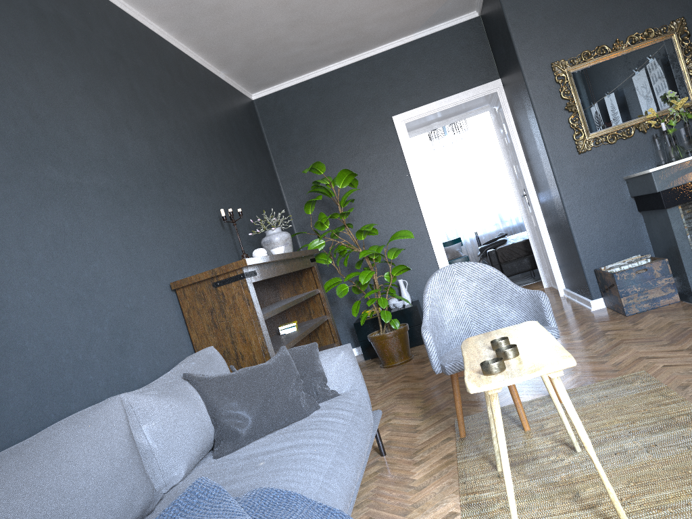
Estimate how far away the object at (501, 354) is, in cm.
193.1
